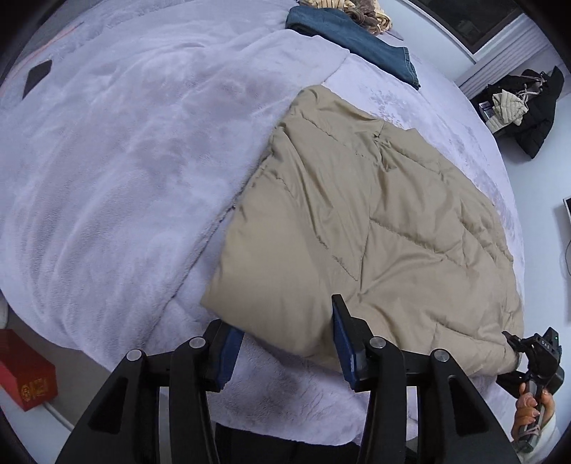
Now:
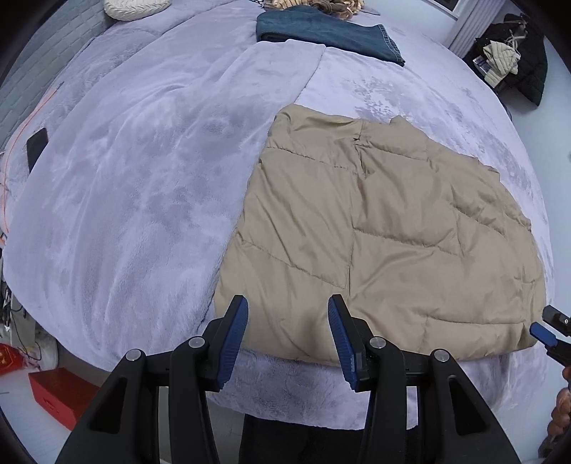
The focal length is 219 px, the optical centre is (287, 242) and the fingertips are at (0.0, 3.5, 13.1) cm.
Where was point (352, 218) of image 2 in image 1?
[370, 208]
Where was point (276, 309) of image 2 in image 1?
[288, 287]
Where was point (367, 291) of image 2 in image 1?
[379, 288]
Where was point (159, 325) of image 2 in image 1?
[118, 293]
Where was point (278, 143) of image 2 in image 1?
[304, 113]
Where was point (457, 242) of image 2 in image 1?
[462, 255]
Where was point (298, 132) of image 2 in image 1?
[322, 112]
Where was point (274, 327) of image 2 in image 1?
[282, 310]
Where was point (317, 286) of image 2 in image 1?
[333, 270]
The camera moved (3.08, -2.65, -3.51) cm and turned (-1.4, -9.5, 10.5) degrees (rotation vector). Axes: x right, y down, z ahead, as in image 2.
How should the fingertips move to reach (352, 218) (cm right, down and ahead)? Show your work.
In image 1: (370, 208)
Lens distortion: small
With the camera's turn undone = (370, 208) rotated by (1.4, 9.5, -10.5) degrees = (406, 180)
Shift in x = 406 - 352 = 54 px
Pixels from centre = 406 - 287 = 119 px
Depth = (focal length * move right - pixels from centre * move ahead) / shift = (219 * 3.08 - 119 * (-3.51)) / 54 = (674.52 - (-417.69)) / 54 = 1092.21 / 54 = 20.2 cm
Right of the camera: about 6.2 cm
Down from the camera: about -2.3 cm
From the fingertips = (right, down, depth) - fingertips = (6.2, -2.3, 20.2) - (0.0, 3.5, 13.1) = (6.2, -5.8, 7.1) cm
If I closed now, would that point be between the fingertips? no
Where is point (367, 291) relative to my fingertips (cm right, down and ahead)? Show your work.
In image 1: (379, 288)
Lens distortion: small
With the camera's turn undone = (379, 288) rotated by (1.4, 9.5, -10.5) degrees = (432, 264)
Shift in x = 432 - 367 = 65 px
Pixels from centre = 432 - 287 = 145 px
Depth = (focal length * move right - pixels from centre * move ahead) / shift = (219 * 3.08 - 145 * (-3.51)) / 65 = (674.52 - (-508.95)) / 65 = 1183.47 / 65 = 18.2 cm
Right of the camera: about 7.2 cm
Down from the camera: about 4.3 cm
From the fingertips = (right, down, depth) - fingertips = (7.2, 4.3, 18.2) - (0.0, 3.5, 13.1) = (7.2, 0.8, 5.1) cm
If I closed now, would that point be between the fingertips? no
